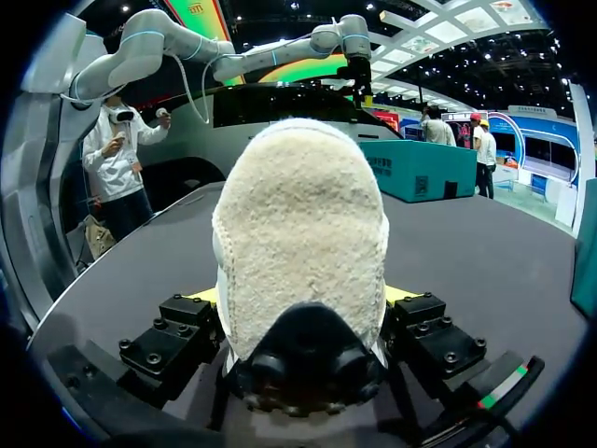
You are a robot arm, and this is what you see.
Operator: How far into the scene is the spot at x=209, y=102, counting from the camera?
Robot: 212.8 cm.
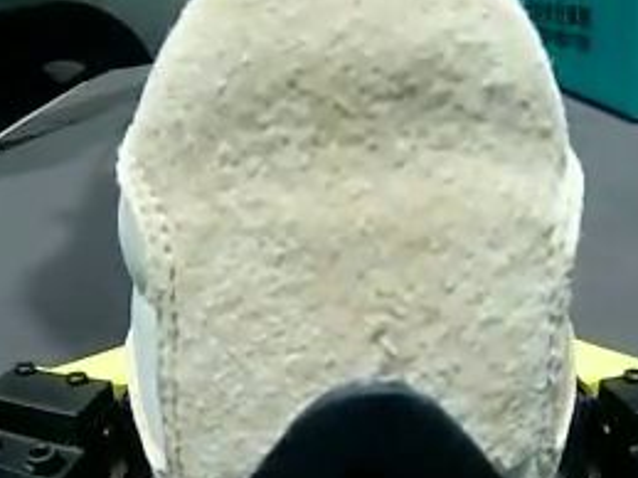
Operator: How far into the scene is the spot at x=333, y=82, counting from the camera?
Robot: 6.0 cm.
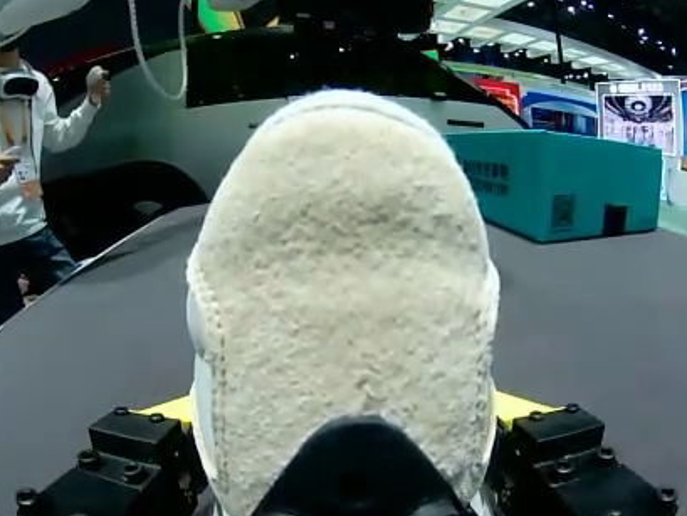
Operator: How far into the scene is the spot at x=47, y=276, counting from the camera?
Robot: 103.1 cm.
